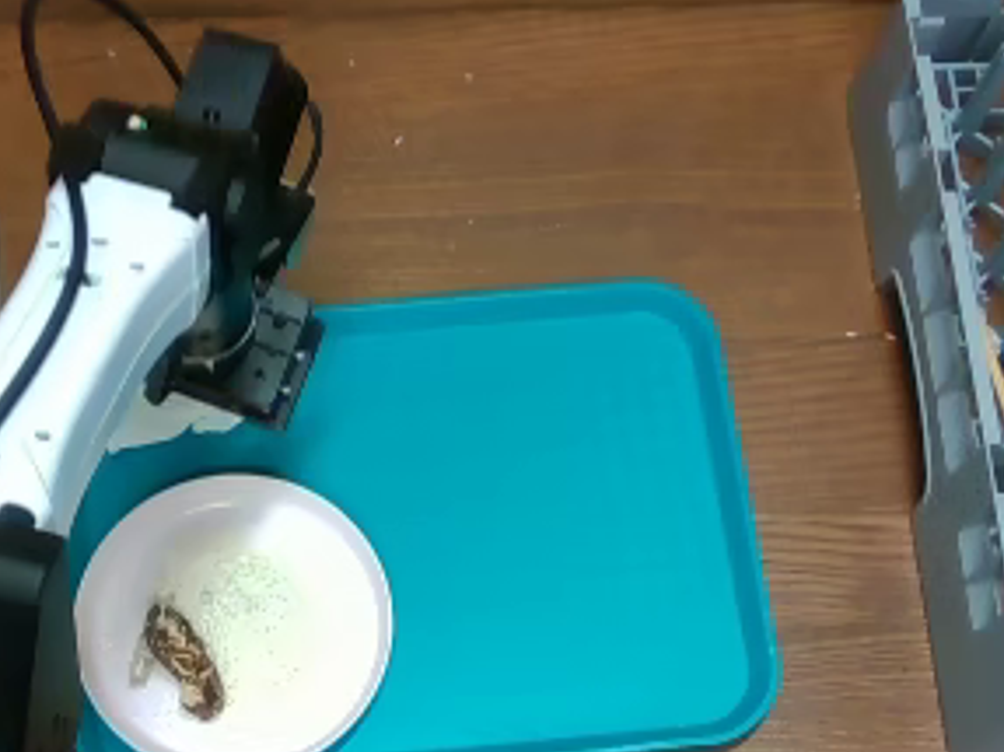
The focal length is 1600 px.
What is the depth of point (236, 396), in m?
0.826
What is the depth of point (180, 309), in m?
0.643
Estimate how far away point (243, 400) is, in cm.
82.8
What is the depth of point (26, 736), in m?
0.534
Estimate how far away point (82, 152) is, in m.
0.644
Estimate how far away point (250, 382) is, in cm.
82.4
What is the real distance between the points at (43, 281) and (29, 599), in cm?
14.7
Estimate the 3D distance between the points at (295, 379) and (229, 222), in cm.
19.1
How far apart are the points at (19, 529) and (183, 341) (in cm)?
27.8
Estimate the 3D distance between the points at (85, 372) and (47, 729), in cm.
12.8
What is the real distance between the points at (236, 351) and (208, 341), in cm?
3.5
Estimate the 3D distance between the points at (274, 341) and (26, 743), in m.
0.350
